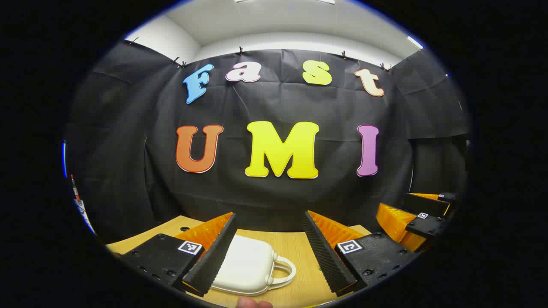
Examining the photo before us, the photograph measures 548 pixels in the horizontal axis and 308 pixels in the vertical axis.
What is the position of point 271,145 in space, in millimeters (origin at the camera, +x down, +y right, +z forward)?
(-52, -11, 630)

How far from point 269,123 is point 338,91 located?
18.81 inches

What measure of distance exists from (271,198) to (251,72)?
79.9cm

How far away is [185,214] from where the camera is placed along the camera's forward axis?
62.8 centimetres

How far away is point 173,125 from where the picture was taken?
24.88 inches

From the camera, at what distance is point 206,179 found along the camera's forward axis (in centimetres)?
63.5

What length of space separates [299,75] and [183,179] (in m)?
0.943

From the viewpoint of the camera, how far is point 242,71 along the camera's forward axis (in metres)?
0.642

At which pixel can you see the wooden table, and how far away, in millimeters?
(295, 251), 416 millimeters

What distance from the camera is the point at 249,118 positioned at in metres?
0.644

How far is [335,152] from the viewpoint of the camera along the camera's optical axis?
2.094 ft

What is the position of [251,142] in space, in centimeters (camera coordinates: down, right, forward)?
(-6.9, -10.2, 63.5)

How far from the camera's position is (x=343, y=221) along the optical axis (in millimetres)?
637

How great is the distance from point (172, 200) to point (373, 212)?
1.225m

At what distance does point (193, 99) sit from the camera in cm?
63.6

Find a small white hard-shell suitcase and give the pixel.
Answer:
(246, 265)
